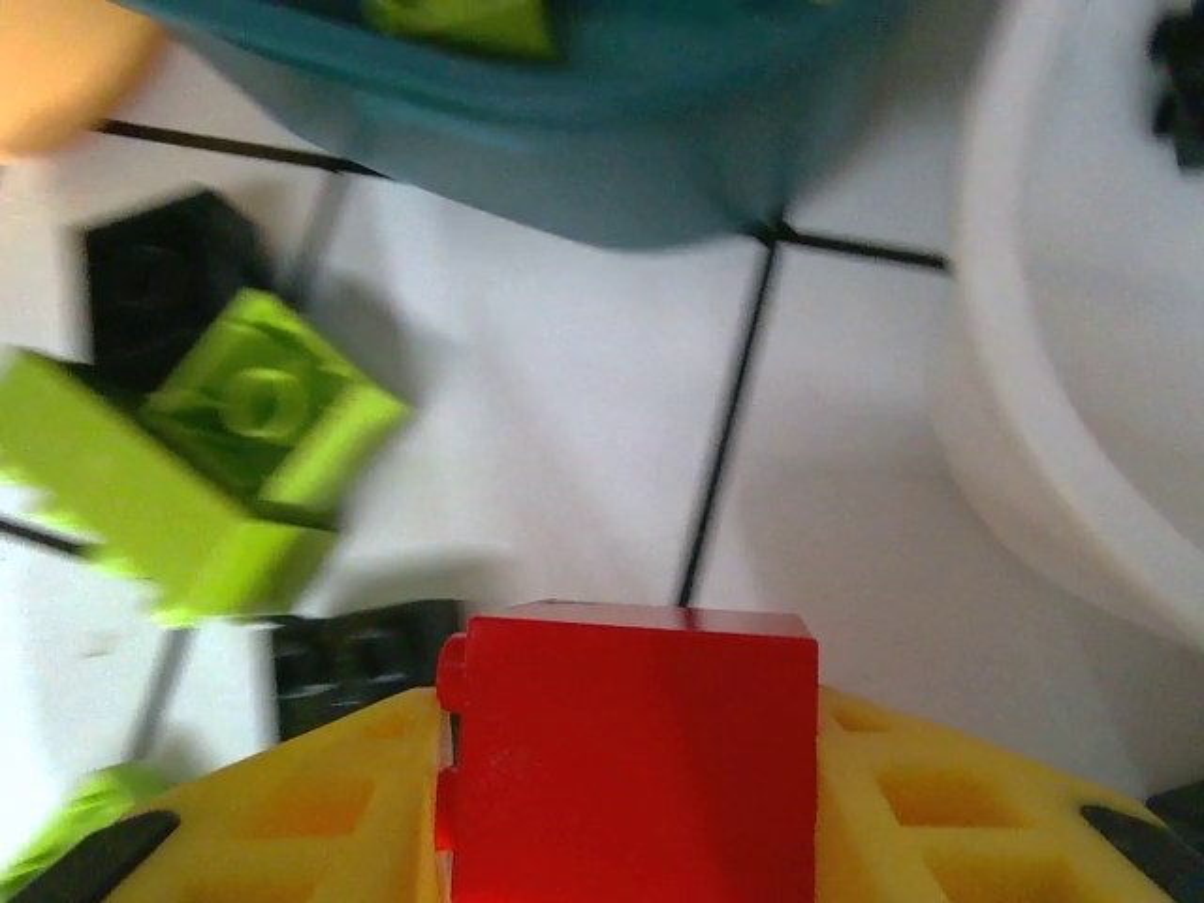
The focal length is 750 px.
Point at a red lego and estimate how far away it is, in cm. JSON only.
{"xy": [636, 766], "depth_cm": 6.8}
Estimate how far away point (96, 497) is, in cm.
12.8
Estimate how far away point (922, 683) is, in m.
0.128
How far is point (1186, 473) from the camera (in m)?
0.124
